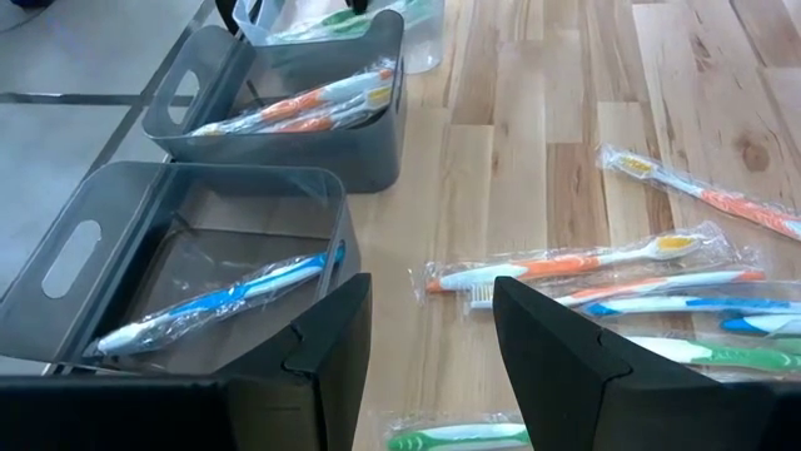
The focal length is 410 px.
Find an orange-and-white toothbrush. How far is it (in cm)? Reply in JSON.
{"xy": [671, 246], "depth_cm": 27.2}
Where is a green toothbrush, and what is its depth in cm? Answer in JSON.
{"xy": [691, 352], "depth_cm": 23.9}
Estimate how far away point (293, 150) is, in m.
0.321
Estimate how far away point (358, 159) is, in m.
0.321
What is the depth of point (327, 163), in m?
0.328
